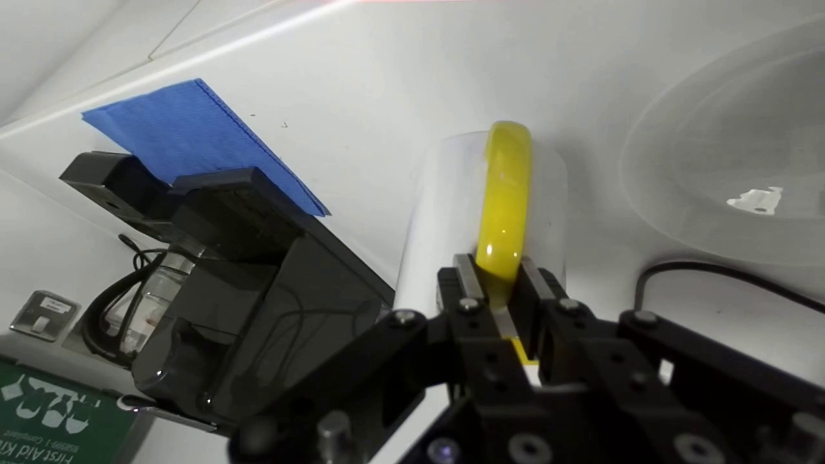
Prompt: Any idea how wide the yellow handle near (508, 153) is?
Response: approximately 0.6 inches

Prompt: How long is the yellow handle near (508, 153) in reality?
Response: approximately 2.8 inches

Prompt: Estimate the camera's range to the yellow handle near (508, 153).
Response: approximately 6.4 inches

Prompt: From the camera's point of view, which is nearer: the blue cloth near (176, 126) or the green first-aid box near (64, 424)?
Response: the blue cloth

